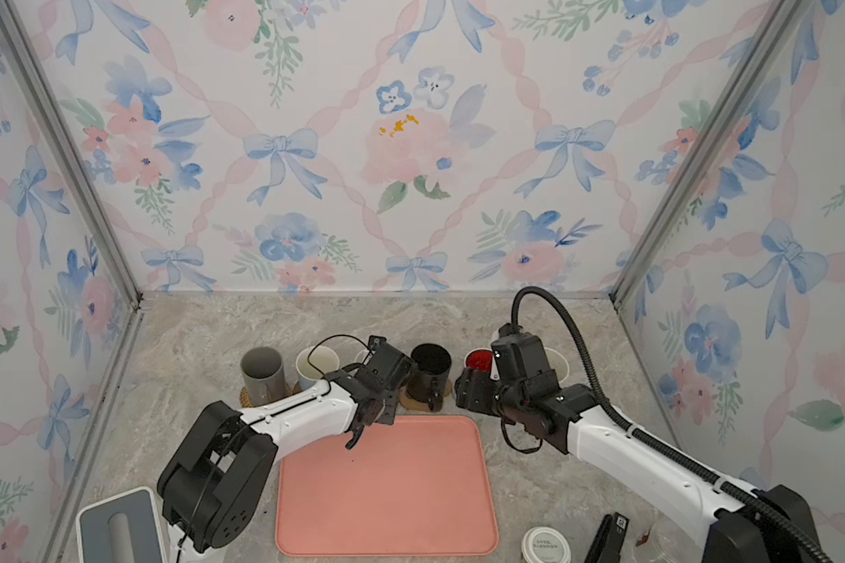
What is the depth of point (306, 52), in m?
0.86
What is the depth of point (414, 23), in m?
0.82
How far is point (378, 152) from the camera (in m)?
0.98
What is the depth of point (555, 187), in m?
1.04
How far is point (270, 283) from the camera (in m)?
1.24
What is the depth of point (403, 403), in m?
1.03
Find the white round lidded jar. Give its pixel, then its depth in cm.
(546, 551), 79.2 cm
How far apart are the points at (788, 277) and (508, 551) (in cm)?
61.9
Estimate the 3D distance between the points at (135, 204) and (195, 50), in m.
0.35
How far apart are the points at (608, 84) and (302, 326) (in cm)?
75.2
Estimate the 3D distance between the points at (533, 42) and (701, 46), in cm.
27.6
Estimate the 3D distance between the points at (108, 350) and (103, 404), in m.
0.15
